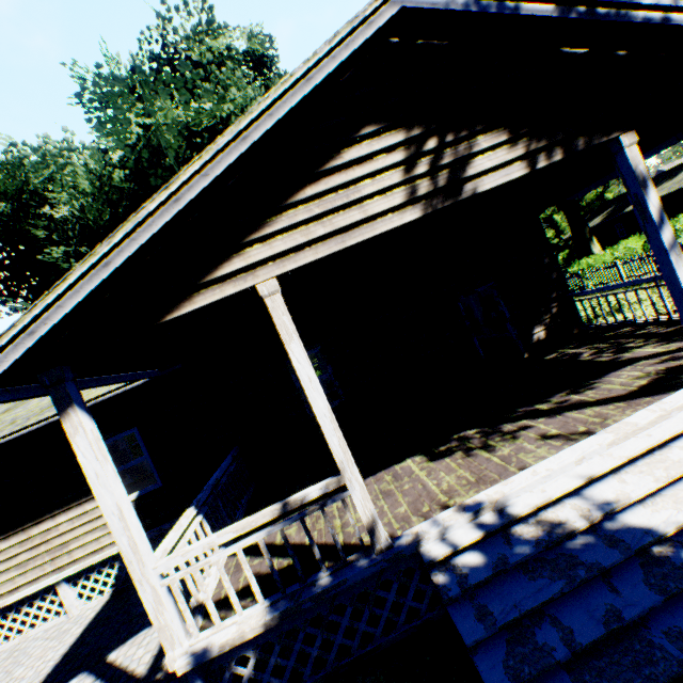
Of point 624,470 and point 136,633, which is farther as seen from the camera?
point 136,633

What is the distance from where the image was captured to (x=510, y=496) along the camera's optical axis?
4031mm

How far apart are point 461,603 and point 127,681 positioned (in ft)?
18.1

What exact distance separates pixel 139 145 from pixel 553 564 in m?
20.7

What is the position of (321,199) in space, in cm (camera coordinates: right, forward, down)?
(-23, 402, -168)

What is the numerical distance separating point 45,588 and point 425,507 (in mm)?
9765

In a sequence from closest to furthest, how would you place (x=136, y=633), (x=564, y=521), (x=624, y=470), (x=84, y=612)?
(x=564, y=521), (x=624, y=470), (x=136, y=633), (x=84, y=612)

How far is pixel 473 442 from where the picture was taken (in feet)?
19.2

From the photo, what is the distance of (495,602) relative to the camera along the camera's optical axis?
3334 millimetres

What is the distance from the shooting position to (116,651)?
6129 mm

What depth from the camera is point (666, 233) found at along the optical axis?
4.47 metres

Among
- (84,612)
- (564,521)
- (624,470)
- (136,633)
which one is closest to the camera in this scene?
(564,521)

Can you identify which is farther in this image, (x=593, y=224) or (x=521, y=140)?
(x=593, y=224)

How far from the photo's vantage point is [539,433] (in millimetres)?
5203

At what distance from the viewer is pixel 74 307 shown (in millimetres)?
3250

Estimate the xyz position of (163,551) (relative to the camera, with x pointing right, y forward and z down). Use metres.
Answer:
(-2.16, 4.16, 2.55)

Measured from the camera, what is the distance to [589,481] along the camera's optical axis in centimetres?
522

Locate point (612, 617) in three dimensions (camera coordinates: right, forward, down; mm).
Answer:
(2353, 2971, 2400)

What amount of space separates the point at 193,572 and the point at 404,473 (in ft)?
11.2

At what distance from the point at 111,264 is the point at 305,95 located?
258cm

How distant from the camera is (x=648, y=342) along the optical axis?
6.84 meters

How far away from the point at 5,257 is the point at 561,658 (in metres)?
21.1

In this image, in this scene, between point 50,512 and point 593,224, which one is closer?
point 50,512
